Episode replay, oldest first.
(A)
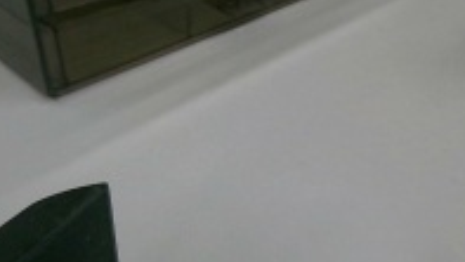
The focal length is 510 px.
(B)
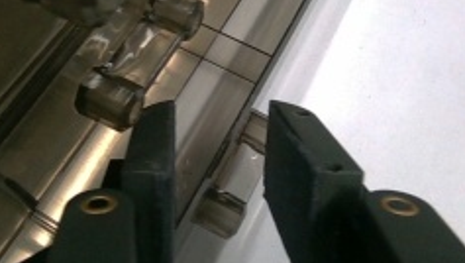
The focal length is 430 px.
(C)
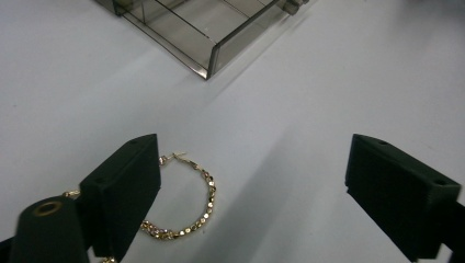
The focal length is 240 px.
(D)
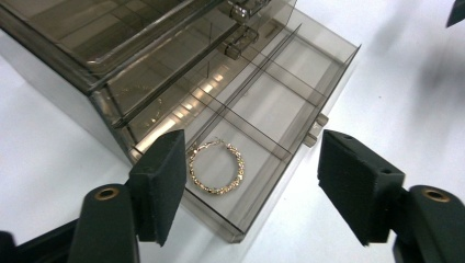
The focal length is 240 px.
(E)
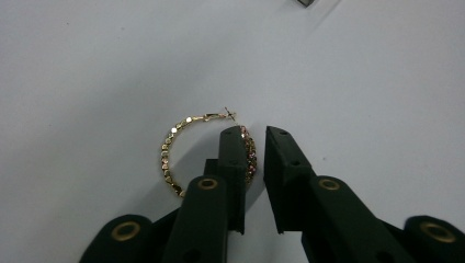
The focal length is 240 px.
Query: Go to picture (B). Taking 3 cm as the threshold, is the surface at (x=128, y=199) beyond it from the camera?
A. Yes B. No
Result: A. Yes
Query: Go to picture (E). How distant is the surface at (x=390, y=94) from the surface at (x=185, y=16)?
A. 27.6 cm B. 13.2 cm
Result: B. 13.2 cm
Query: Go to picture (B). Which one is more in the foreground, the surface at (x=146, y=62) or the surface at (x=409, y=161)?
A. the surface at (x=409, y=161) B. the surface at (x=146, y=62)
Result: B. the surface at (x=146, y=62)
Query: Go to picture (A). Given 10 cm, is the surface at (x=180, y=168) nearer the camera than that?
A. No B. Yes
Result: A. No
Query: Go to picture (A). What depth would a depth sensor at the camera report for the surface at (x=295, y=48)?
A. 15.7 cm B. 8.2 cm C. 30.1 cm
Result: C. 30.1 cm
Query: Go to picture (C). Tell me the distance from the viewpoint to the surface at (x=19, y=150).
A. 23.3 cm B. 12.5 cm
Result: B. 12.5 cm
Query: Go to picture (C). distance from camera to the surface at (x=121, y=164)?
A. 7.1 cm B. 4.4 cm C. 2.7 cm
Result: A. 7.1 cm
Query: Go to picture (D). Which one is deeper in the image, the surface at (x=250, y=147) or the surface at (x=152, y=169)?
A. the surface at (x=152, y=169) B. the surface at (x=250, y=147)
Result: B. the surface at (x=250, y=147)
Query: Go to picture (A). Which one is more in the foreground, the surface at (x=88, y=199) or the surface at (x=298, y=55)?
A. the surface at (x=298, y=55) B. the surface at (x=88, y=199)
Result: B. the surface at (x=88, y=199)
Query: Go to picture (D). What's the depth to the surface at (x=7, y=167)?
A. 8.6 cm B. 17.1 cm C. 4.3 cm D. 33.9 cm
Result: B. 17.1 cm
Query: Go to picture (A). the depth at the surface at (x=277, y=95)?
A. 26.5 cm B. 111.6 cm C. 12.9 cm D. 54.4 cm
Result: A. 26.5 cm
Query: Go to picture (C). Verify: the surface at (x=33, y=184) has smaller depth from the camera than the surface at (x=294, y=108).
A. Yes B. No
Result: A. Yes
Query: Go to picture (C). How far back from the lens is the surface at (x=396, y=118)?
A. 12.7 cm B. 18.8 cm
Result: B. 18.8 cm
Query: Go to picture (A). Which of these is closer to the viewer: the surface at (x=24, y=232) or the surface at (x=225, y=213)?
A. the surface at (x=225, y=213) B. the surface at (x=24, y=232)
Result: B. the surface at (x=24, y=232)
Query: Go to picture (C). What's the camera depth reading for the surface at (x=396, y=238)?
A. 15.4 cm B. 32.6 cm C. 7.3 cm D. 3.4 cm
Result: C. 7.3 cm
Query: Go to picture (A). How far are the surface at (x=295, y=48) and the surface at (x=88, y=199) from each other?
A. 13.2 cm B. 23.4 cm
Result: B. 23.4 cm
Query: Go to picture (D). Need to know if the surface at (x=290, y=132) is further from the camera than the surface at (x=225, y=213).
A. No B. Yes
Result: B. Yes
